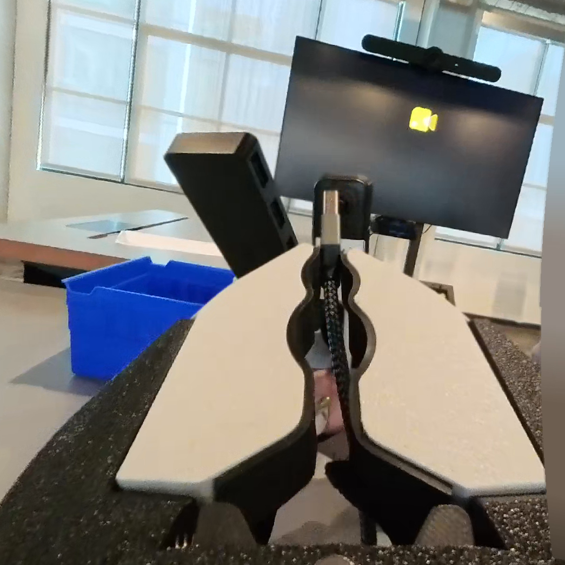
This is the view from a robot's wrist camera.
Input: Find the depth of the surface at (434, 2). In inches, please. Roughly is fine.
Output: Roughly 139 inches.
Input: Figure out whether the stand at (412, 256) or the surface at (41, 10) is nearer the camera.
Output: That would be the stand at (412, 256).
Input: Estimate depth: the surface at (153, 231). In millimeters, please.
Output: Looks like 1221 millimeters.
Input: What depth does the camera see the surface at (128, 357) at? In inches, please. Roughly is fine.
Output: About 19 inches.
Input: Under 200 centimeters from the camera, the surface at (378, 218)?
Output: Nope.
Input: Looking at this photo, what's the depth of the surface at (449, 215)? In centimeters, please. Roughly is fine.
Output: The surface at (449, 215) sits about 289 centimeters away.
